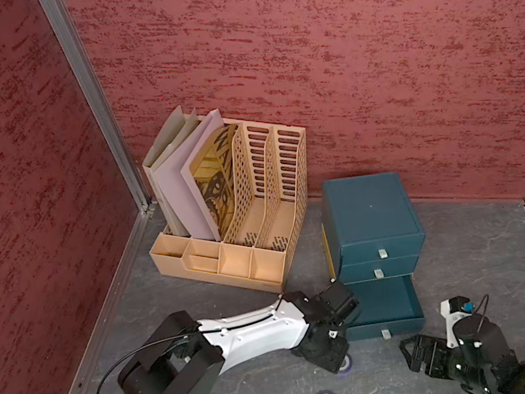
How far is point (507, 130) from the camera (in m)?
1.091
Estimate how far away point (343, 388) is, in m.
0.883
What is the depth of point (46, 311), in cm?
83.4
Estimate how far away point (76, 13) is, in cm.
85.8
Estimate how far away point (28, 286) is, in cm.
78.5
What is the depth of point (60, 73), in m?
0.881
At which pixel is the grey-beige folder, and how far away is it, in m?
(180, 124), 0.968 m
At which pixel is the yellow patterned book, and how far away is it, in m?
(213, 171), 1.006 m
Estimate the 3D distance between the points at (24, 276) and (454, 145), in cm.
104.5
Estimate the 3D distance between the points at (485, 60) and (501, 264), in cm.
51.5
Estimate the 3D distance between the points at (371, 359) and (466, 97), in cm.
67.2
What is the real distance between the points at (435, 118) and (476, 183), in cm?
27.7
